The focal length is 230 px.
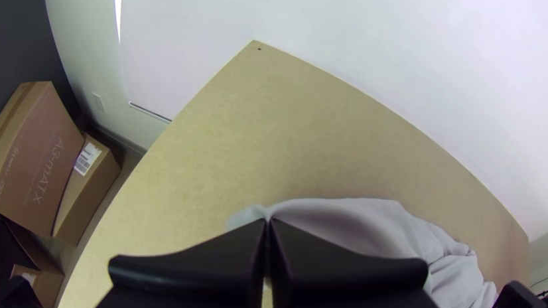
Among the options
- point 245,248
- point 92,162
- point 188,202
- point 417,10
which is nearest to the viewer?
point 245,248

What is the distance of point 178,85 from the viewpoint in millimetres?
567

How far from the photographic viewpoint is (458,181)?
36.9 centimetres

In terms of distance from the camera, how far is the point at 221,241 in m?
0.067

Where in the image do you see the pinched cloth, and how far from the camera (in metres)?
(363, 224), 0.217 metres

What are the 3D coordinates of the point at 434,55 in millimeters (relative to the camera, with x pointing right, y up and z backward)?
(277, 173, -296)

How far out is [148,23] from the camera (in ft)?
1.383

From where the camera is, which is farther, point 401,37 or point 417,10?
point 401,37

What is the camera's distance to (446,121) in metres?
0.375

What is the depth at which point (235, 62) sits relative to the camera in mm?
345

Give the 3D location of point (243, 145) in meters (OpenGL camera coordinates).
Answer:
(-0.036, 0.010, -0.264)

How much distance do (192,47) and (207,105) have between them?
0.261 m

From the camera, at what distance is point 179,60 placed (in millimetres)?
493

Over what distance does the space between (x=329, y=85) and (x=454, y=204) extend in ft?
1.083

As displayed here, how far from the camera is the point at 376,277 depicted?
3.6 cm

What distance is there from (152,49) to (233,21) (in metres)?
0.259

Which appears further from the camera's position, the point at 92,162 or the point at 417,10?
the point at 92,162

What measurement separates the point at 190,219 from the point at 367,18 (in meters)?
0.380
